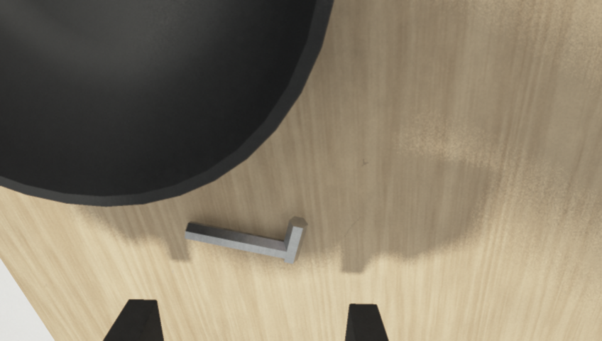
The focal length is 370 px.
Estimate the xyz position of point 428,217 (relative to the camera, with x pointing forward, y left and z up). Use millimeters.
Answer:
(123, -42, -15)

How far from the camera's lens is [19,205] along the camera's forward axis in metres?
0.13

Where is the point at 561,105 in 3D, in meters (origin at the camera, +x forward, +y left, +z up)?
(0.102, -0.072, 0.018)

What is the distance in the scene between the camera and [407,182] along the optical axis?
0.382ft

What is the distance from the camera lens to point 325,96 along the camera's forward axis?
0.342ft

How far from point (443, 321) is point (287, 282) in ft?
0.21

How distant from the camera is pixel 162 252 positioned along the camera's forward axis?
0.448 ft

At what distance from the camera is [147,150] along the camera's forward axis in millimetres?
94

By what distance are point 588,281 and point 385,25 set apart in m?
0.12

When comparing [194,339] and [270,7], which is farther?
[194,339]

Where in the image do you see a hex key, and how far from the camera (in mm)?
[252, 240], 126 mm

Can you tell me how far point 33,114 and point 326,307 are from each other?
11.7 cm

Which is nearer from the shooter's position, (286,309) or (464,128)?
(464,128)

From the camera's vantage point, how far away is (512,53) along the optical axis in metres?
0.10

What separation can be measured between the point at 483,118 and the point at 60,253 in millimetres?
153

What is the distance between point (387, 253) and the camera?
0.13 metres

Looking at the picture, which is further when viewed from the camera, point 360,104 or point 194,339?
point 194,339

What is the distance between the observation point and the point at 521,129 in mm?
106
